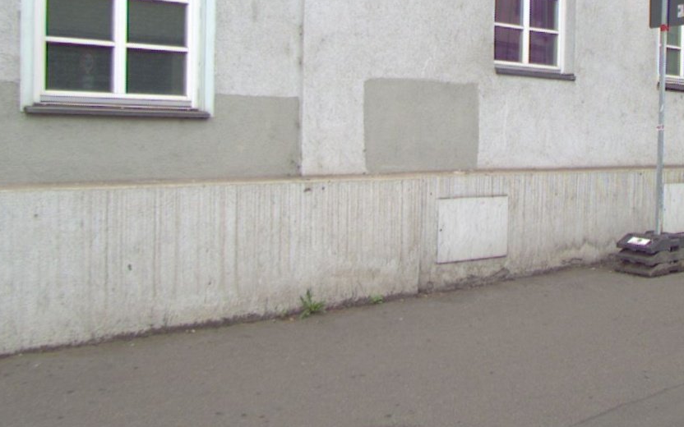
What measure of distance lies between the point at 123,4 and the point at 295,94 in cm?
138

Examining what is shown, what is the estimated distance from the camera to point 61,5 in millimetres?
5345

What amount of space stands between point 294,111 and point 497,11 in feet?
8.82

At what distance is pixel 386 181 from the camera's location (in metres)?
6.53

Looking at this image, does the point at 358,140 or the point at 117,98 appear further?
the point at 358,140

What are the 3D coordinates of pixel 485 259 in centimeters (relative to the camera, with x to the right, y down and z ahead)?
(128, 40, 722)

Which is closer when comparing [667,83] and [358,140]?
[358,140]

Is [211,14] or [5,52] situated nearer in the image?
[5,52]

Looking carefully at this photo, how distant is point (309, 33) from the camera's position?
20.3 feet

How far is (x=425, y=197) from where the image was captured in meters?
6.79

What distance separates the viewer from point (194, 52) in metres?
5.84

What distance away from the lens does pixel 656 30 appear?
299 inches

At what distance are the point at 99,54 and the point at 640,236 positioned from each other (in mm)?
5057

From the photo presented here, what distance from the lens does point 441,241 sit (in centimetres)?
694

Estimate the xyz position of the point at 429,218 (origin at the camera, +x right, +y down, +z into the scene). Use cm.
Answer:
(74, 4, 684)

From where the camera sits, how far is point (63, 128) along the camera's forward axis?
5.33 m

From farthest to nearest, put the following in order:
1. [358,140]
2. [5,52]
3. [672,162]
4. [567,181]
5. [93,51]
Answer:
1. [672,162]
2. [567,181]
3. [358,140]
4. [93,51]
5. [5,52]

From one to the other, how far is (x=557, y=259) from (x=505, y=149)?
1.21 meters

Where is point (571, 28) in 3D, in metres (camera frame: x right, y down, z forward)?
(2.29, -1.77, 7.81)

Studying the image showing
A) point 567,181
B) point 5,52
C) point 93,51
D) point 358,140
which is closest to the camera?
point 5,52

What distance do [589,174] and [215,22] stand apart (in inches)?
161

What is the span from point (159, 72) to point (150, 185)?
778 millimetres

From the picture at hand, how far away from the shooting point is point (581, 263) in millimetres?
7830
